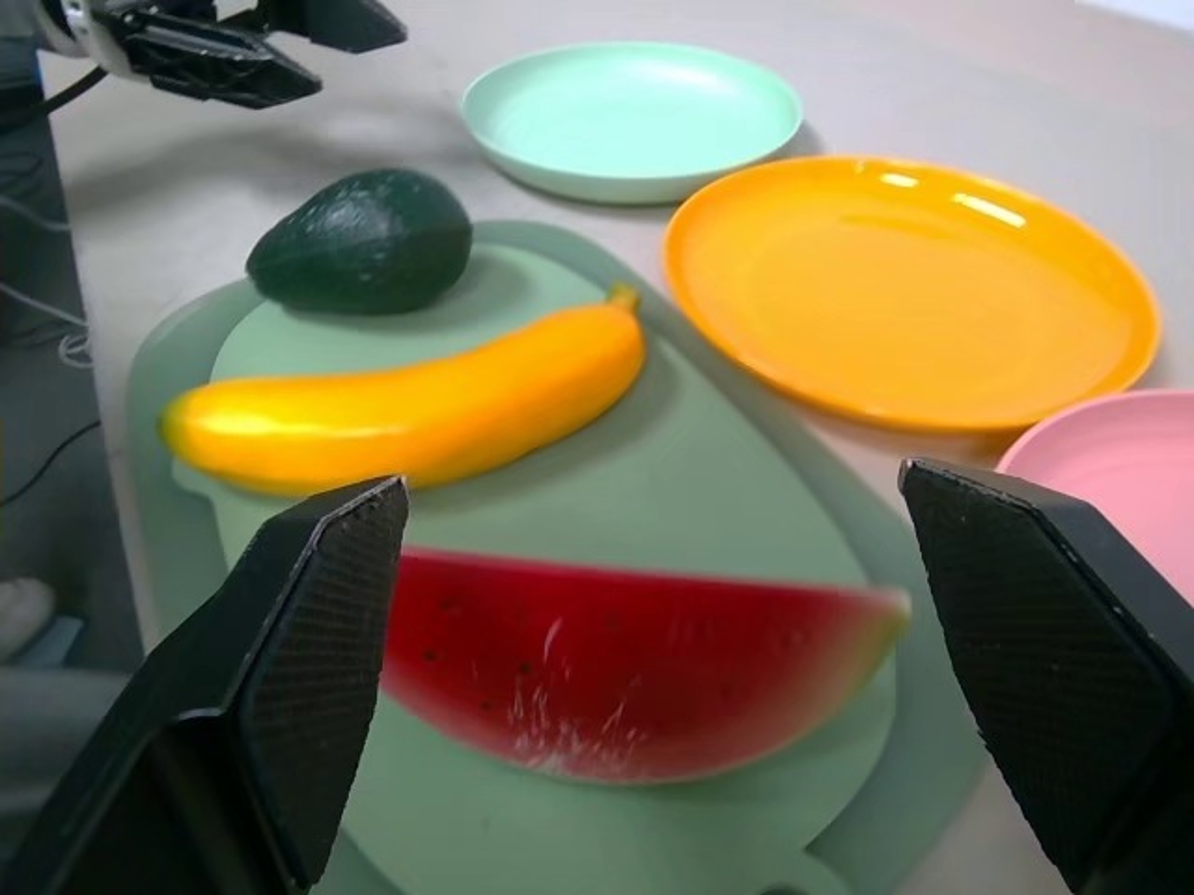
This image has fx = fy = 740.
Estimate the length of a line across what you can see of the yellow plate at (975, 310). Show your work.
Physical size ≈ 18.4 cm
Opposite edges: (666, 237), (1153, 352)
Apparent size = √((1153 − 666)² + (352 − 237)²) = 500 px
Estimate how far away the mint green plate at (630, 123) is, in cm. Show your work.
Physical size ≈ 18.5 cm
Opposite edges: (467, 123), (799, 123)
Apparent size = 799 − 467 = 332 px
Distance = focal length × physical size ÷ apparent size = 740 × 18.5 ÷ 332 = 41.2 cm
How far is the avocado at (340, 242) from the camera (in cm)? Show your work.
Physical size ≈ 8.1 cm
Opposite edges: (258, 242), (471, 242)
Apparent size = 471 − 258 = 213 px
Distance = focal length × physical size ÷ apparent size = 740 × 8.1 ÷ 213 = 28.1 cm
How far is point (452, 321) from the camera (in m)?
0.293
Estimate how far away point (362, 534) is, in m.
0.084
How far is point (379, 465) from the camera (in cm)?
21.7
